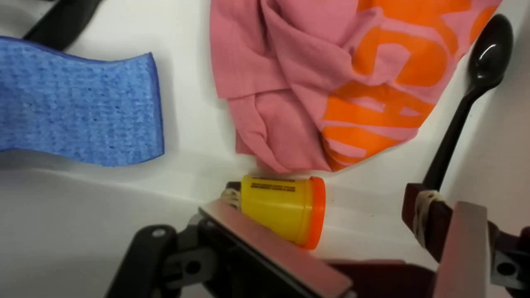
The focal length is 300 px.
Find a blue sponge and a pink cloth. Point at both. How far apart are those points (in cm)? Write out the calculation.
Blue sponge: at (78, 108), depth ≈ 17.7 cm
Pink cloth: at (281, 87), depth ≈ 18.9 cm
Difference in the image plane ≈ 12.0 cm
Depth difference = 18.9 − 17.7 = 1.2 cm
Total distance = √(difference in the image plane² + depth difference²) = √(12.0² + 1.2²) = 12.1 cm
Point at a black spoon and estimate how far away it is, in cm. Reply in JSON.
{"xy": [451, 129], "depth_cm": 24.3}
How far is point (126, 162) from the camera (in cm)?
18.6
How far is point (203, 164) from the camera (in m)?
0.219
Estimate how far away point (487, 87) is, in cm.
23.3
